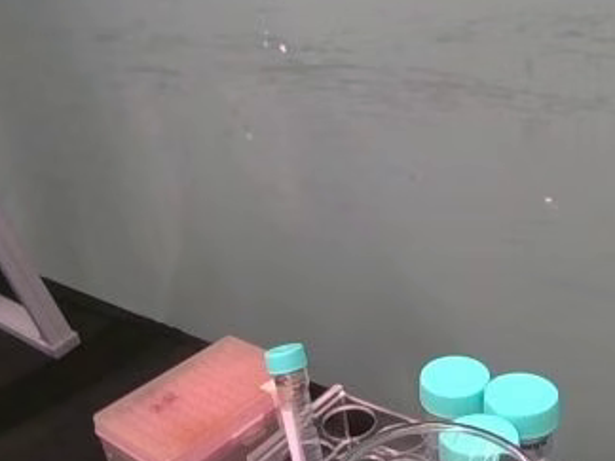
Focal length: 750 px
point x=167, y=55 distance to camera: 999 millimeters
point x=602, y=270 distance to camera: 683 millimeters
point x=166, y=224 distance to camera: 1166 millimeters
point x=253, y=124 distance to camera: 937 millimeters
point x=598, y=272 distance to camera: 686 millimeters
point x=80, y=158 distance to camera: 1258 millimeters
